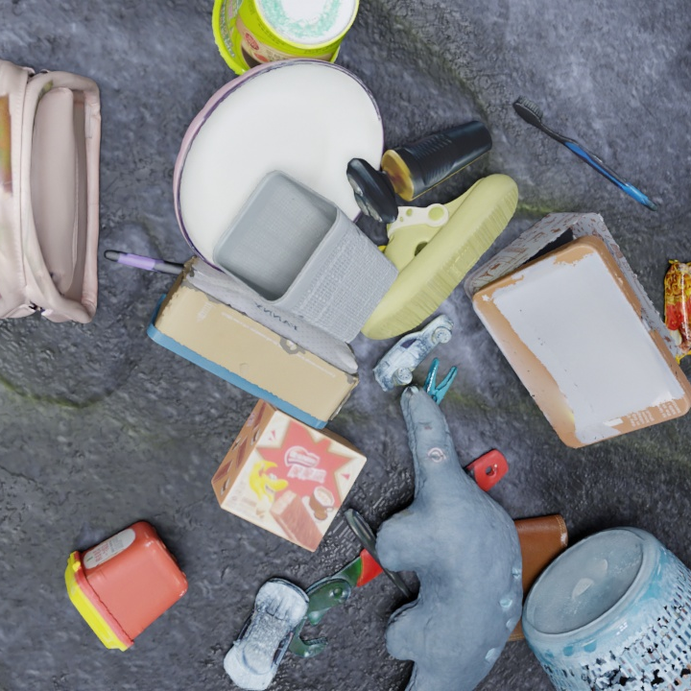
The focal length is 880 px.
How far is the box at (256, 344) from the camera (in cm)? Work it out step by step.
Opposite edges: (165, 295), (335, 415)
Real span ≈ 17.5 cm
Span in pixels = √((335 - 165)² + (415 - 295)²) = 208 px
Depth = focal length × real span / span in pixels = 880 × 17.5 / 208 = 74.0 cm
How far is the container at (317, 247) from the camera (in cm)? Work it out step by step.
Opposite edges: (239, 210), (376, 306)
Real span ≈ 13.5 cm
Span in pixels = √((376 - 239)² + (306 - 210)²) = 167 px
Depth = focal length × real span / span in pixels = 880 × 13.5 / 167 = 71.1 cm
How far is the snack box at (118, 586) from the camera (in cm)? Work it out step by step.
Opposite edges: (71, 553), (131, 645)
Real span ≈ 9.2 cm
Span in pixels = √((131 - 71)² + (645 - 553)²) = 110 px
Depth = focal length × real span / span in pixels = 880 × 9.2 / 110 = 73.6 cm
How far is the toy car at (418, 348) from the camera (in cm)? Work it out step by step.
Opposite edges: (447, 315), (381, 387)
Real span ≈ 9.0 cm
Span in pixels = √((447 - 381)² + (387 - 315)²) = 98 px
Depth = focal length × real span / span in pixels = 880 × 9.0 / 98 = 80.8 cm
